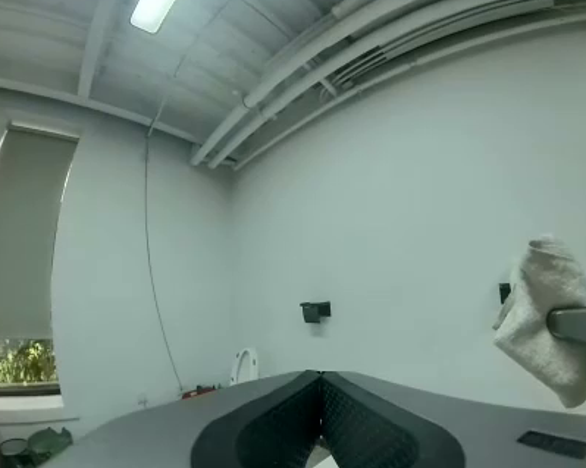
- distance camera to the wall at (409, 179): 1.2 meters.
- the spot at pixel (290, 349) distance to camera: 1.6 meters.
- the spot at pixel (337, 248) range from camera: 1.5 meters.
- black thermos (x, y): Not in view.
